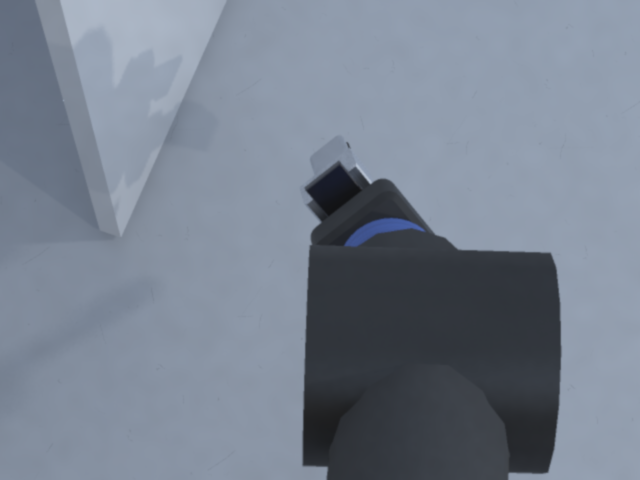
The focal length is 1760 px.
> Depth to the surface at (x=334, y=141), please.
About 97.9 cm
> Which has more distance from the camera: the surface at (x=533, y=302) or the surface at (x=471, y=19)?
The surface at (x=471, y=19)
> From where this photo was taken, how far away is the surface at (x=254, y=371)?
About 105.7 cm
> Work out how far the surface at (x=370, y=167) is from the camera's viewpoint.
About 110.9 cm
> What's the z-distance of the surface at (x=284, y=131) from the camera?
About 111.8 cm
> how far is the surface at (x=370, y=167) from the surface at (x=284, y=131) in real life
About 6.0 cm
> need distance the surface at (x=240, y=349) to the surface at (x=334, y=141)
About 15.7 cm
